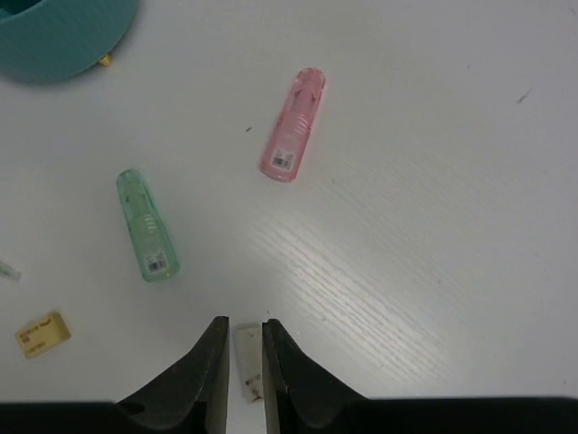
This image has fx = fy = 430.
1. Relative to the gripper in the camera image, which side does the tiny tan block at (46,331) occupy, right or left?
left
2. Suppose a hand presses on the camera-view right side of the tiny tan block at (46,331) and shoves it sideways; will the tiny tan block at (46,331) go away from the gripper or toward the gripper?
away from the gripper
